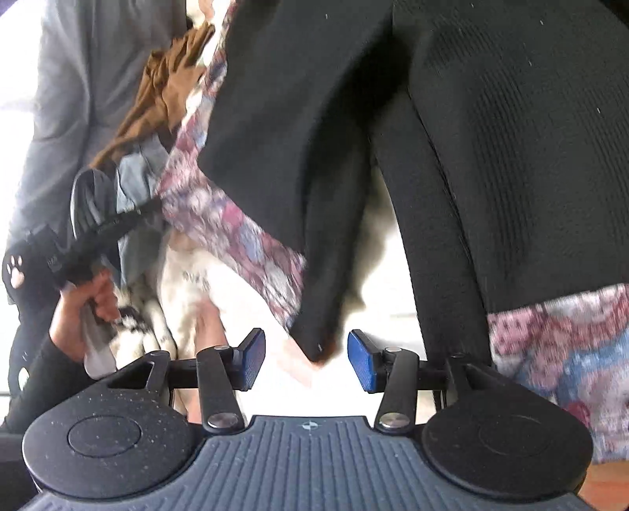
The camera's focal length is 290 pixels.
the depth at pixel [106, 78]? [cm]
Around 43cm

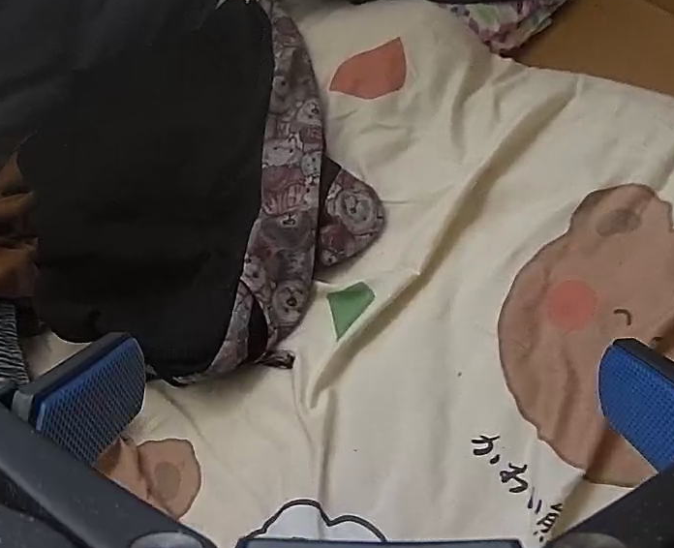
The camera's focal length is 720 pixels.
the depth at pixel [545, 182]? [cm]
Around 54cm

